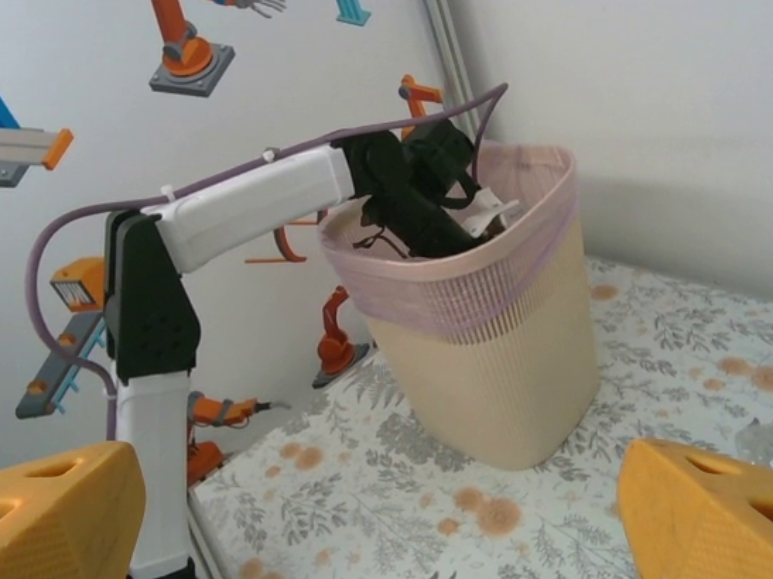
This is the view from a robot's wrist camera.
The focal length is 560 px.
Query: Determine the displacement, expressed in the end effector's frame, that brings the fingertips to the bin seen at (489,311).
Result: right: 102 millimeters; down: 191 millimeters; forward: 370 millimeters
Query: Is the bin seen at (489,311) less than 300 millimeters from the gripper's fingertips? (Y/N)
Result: N
